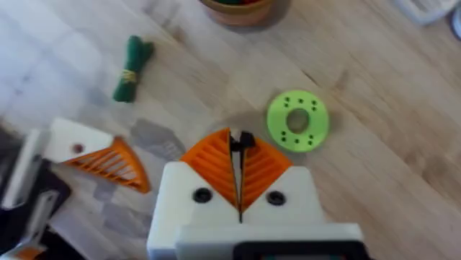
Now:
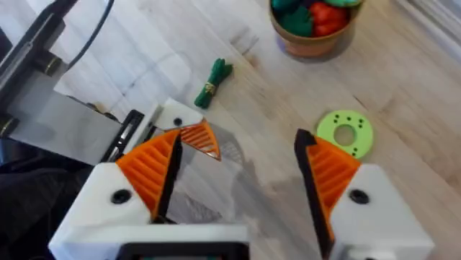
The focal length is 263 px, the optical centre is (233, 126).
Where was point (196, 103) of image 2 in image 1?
[115, 98]
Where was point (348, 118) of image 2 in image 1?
[300, 101]
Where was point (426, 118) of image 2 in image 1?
[382, 91]
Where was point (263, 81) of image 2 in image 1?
[196, 61]
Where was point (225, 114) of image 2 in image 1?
[153, 107]
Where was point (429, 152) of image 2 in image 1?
[385, 128]
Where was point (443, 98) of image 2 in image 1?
[399, 66]
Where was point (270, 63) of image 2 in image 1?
[202, 36]
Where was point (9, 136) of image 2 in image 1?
out of view
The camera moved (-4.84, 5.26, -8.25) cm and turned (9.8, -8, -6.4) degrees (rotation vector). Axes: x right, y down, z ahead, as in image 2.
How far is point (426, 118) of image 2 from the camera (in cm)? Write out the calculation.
Same point in image 1: (382, 91)
Lens distortion: small
Without the rotation = (382, 91) rotated by (-9.8, 8, 6.4) degrees = (435, 156)
Disparity in y = 156 - 118 = 38 px
Pixels from centre = 156 - 126 = 30 px
Depth = (focal length * move down - pixels from centre * move ahead) / disparity = (263 * 5.26 - 30 * (-8.25)) / 38 = (1383.38 - (-247.5)) / 38 = 1630.88 / 38 = 42.9 cm
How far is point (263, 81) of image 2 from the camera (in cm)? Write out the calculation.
Same point in image 1: (196, 61)
Lens distortion: small
Without the rotation = (196, 61) rotated by (-9.8, 8, 6.4) degrees = (238, 106)
Disparity in x = 238 - 263 = -25 px
Pixels from centre = 238 - 233 = 5 px
Depth = (focal length * move right - pixels from centre * move ahead) / disparity = (263 * (-4.84) - 5 * (-8.25)) / (-25) = (-1272.92 - (-41.25)) / (-25) = -1231.67 / (-25) = 49.3 cm
